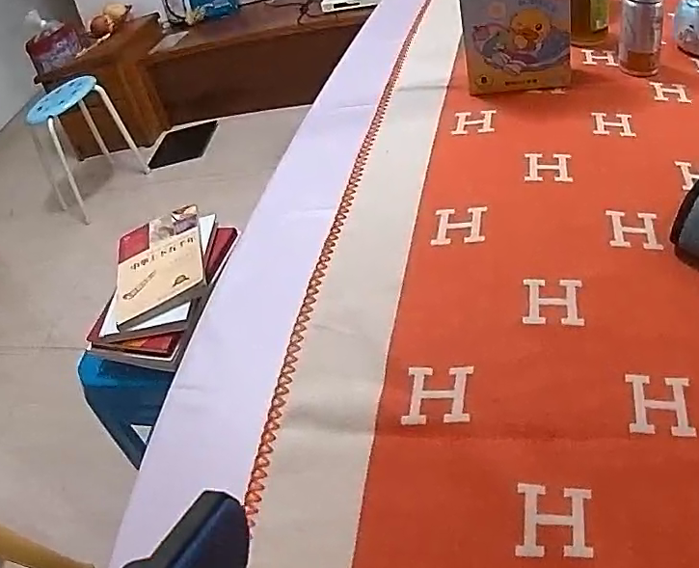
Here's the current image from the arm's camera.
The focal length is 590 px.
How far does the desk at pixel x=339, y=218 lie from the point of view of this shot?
55.7 cm.

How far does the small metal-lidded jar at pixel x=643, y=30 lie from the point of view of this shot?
59.6 cm.

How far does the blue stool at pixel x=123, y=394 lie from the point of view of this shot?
88.1 cm.

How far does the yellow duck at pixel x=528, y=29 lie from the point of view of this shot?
59.8 cm.

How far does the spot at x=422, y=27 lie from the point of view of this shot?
85.4 cm.

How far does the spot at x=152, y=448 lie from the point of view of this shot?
42.7 cm.

